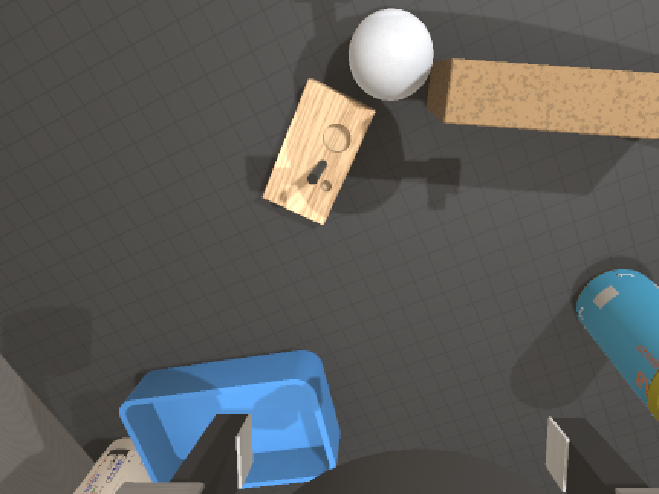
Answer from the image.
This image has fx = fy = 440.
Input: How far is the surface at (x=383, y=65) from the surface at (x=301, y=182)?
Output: about 11.0 cm
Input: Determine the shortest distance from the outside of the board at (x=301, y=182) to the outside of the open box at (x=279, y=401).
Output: about 13.5 cm
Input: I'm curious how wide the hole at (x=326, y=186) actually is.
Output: about 0.9 cm
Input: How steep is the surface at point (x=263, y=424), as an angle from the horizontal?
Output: about 0°
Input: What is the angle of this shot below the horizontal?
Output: about 67°
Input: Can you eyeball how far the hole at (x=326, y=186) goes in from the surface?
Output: about 0.8 cm
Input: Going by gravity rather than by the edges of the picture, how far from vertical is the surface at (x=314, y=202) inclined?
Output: about 90°
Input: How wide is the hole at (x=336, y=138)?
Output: about 2.1 cm
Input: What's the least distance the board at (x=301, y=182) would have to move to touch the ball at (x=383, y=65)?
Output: about 1.1 cm
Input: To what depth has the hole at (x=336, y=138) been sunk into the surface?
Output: about 0.8 cm
